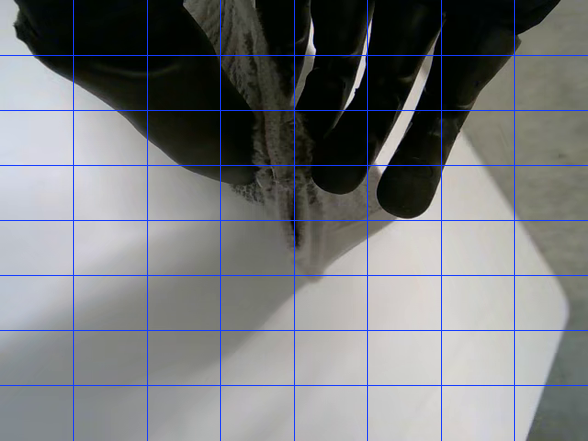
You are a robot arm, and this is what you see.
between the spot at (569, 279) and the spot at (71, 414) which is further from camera The spot at (569, 279)
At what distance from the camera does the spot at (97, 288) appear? ~0.233m
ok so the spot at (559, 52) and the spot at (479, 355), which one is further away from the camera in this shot The spot at (559, 52)
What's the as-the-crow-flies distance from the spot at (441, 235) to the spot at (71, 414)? ~0.441m
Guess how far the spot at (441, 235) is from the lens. ~0.486m
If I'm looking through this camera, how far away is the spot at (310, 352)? ~0.303m
